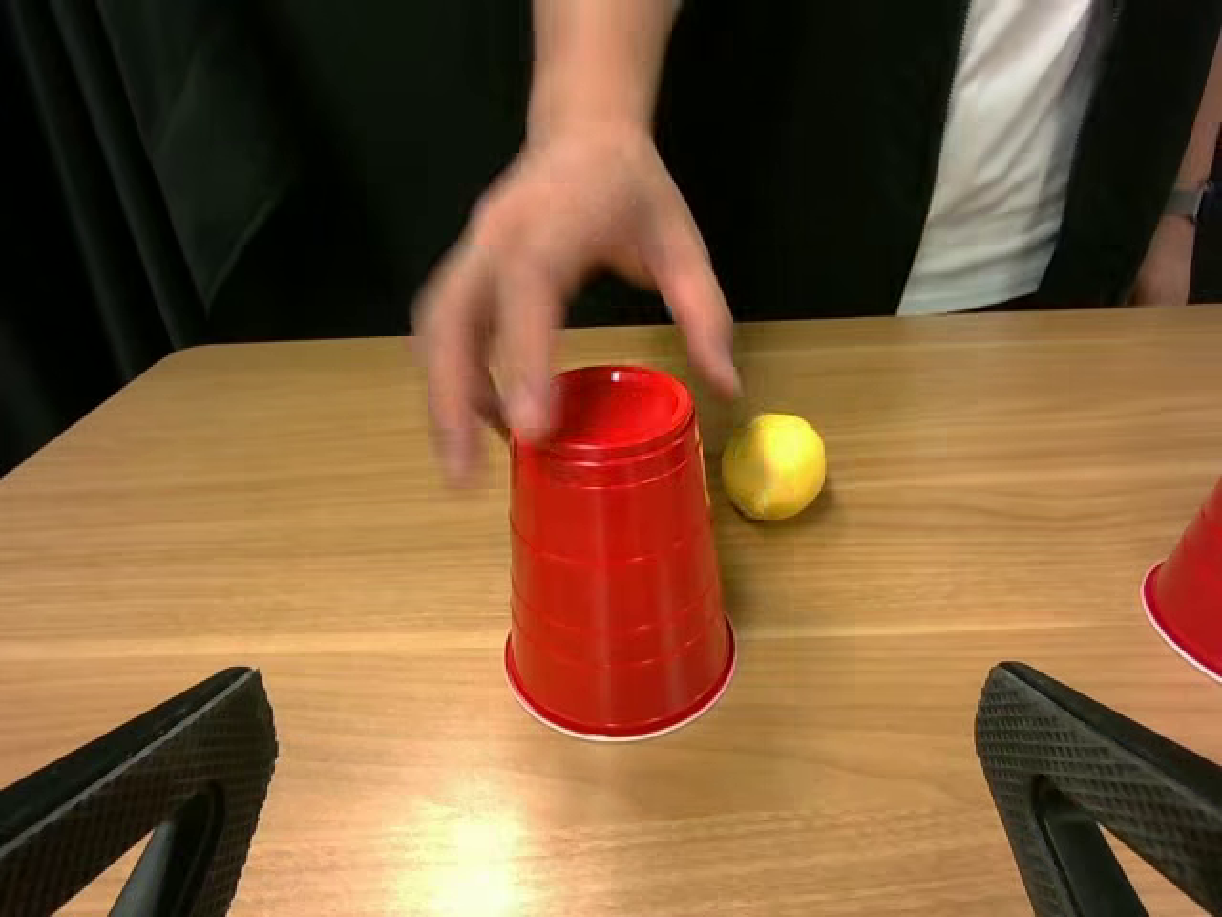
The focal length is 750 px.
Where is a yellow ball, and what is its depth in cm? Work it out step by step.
Location: (774, 469)
Opposite edges: (761, 520), (786, 414)
Apparent size = √((786 - 761)² + (520 - 414)²) = 109 px
Real size ≈ 5.3 cm
Distance = focal length · real size / apparent size = 750 · 5.3 / 109 = 36.5 cm
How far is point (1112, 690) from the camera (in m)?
0.28
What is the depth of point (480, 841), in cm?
23.9
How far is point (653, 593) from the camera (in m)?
0.26
